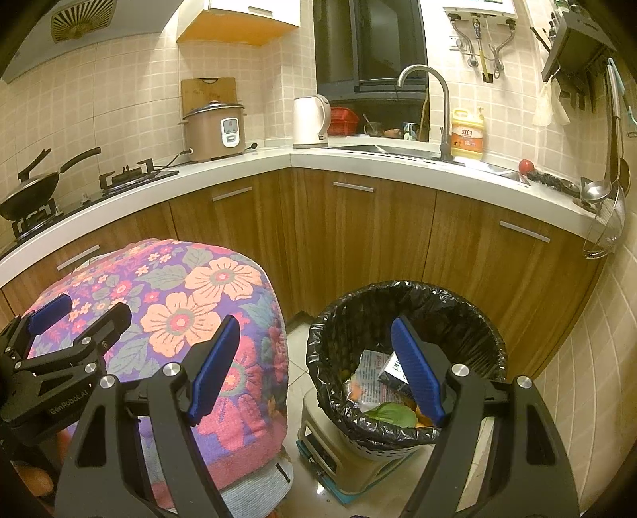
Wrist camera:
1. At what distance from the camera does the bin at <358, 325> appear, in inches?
About 15.5 in
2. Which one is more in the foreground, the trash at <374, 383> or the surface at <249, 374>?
The surface at <249, 374>
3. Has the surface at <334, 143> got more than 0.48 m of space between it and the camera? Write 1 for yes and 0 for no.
1
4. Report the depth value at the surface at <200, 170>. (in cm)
About 62.6 cm
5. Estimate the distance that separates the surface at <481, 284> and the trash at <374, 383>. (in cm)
About 41.4 cm
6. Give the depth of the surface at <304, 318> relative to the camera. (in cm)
About 126.6 cm
